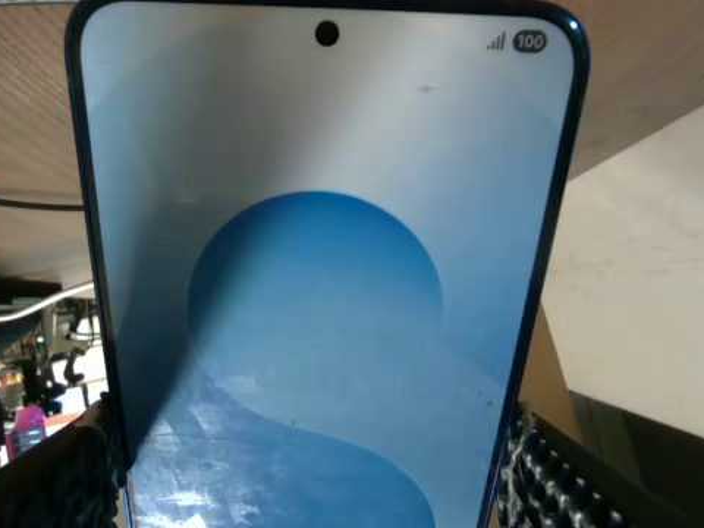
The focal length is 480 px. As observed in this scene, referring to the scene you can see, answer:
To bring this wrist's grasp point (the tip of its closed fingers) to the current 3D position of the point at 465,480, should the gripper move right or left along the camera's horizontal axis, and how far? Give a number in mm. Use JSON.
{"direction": "right", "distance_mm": 30}

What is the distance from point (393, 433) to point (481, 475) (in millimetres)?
20

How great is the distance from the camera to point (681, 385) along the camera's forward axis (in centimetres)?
60.3

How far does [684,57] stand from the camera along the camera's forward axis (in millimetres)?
325

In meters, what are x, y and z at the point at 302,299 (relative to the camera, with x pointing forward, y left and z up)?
(0.080, 0.008, -0.006)

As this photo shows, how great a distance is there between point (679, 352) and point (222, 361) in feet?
2.168

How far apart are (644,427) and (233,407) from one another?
2.828 feet

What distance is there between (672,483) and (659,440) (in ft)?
0.219

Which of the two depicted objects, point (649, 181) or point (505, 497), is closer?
point (505, 497)

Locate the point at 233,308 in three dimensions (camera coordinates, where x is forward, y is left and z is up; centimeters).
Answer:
(8.0, 2.0, -0.8)

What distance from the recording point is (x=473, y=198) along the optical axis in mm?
76

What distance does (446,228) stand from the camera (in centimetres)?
7.7

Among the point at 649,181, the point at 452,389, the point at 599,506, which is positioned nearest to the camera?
the point at 599,506

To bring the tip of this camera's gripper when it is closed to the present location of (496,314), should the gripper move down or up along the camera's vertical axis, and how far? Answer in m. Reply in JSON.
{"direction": "up", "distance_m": 0.025}

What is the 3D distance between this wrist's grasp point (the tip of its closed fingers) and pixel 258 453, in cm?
1.1

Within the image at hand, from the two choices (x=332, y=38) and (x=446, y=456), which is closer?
(x=332, y=38)

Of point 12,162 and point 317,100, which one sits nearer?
point 317,100

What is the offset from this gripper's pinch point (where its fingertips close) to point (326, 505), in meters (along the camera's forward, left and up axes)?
(0.000, -0.003, -0.014)

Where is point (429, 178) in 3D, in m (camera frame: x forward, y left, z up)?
(0.074, -0.012, 0.013)

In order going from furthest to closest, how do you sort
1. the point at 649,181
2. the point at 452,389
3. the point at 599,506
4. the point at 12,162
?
the point at 649,181 > the point at 12,162 > the point at 452,389 > the point at 599,506

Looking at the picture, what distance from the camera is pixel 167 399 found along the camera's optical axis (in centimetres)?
8.5

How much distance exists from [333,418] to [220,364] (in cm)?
2.3

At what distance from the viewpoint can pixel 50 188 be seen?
276mm

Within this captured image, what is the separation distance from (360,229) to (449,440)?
44 millimetres

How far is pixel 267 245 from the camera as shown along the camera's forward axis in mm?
76

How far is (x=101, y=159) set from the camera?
7.0 centimetres

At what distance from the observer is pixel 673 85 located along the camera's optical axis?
383mm
